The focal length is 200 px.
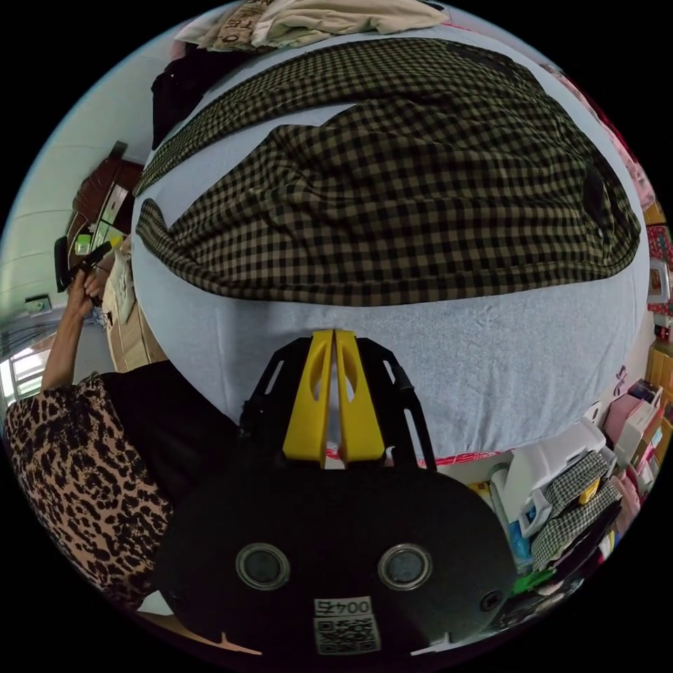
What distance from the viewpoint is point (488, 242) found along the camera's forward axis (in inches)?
5.89

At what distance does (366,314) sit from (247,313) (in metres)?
0.165

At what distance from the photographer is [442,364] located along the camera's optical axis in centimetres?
19.3

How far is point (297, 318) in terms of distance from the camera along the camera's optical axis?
0.233 meters

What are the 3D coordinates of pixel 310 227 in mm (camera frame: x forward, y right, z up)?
(191, -27, 124)

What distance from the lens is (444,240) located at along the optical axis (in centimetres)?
16.3

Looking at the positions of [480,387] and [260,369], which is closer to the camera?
[480,387]

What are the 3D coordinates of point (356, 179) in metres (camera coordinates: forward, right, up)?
(0.170, 0.023, 0.178)

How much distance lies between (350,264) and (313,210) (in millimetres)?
72

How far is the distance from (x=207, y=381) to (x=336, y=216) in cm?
33.9

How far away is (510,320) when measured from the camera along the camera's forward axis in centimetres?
16.2

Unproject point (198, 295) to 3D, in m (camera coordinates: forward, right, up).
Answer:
(0.280, -0.235, 0.078)

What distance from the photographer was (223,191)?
0.228m

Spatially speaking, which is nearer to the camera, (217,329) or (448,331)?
(448,331)

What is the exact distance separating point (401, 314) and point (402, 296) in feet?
0.079

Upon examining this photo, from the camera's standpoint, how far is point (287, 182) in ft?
0.616

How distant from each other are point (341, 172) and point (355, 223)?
0.071m

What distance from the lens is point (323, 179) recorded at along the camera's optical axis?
0.594ft

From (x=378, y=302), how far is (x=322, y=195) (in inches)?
5.62

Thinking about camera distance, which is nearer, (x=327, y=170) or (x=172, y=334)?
(x=327, y=170)

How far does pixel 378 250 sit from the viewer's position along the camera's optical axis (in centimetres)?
18.7
